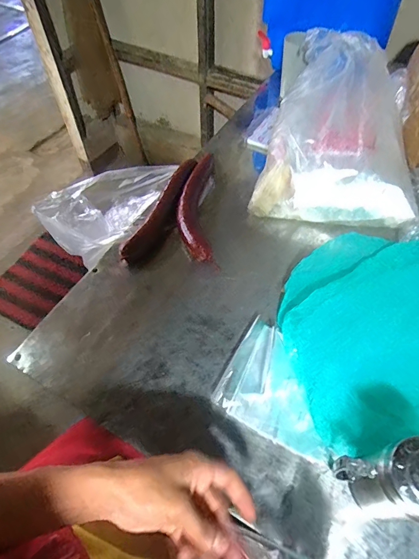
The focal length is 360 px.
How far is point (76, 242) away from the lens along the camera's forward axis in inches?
28.52

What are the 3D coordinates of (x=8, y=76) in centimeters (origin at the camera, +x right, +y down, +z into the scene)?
(-120.9, -122.2, 218.3)

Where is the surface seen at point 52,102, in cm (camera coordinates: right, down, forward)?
(-94.9, -107.2, 219.3)

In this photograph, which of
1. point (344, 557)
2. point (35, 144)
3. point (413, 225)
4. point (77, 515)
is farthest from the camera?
point (35, 144)

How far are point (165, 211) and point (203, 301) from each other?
0.194 meters

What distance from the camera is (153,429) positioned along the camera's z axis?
1.706 feet

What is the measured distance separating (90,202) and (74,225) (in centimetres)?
10.1

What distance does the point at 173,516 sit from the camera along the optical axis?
13.18 inches

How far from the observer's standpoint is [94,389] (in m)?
0.545

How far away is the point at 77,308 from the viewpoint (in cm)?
61.8

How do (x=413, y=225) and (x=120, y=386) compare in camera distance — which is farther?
(x=413, y=225)

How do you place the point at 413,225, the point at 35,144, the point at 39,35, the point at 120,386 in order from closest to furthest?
the point at 120,386 → the point at 413,225 → the point at 39,35 → the point at 35,144

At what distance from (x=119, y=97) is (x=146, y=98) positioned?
130 millimetres

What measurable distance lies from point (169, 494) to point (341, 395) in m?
0.281

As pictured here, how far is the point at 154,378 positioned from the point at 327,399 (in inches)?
9.95

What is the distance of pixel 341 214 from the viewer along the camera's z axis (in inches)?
26.45

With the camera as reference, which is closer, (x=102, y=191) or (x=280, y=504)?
(x=280, y=504)

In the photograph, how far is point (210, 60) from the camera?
138.1 centimetres

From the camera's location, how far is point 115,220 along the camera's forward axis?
2.702 ft

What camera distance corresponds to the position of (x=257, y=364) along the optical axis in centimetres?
54.3

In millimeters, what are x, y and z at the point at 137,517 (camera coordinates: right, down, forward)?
(-67, 222, 337)

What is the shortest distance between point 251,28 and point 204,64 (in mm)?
226
